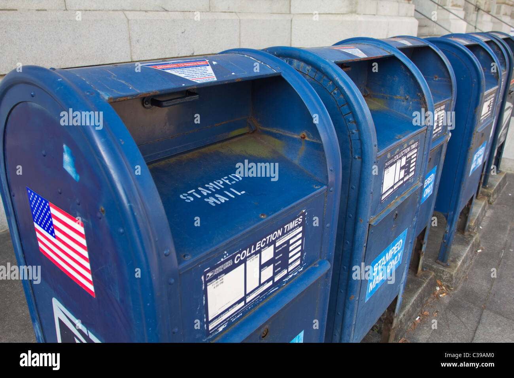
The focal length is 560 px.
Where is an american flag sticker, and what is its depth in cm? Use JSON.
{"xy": [61, 240], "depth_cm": 101.0}
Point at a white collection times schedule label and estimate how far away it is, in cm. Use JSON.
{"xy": [252, 273], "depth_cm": 102.3}
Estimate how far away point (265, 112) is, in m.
1.269
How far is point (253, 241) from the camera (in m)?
0.998
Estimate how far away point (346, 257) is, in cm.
137.5
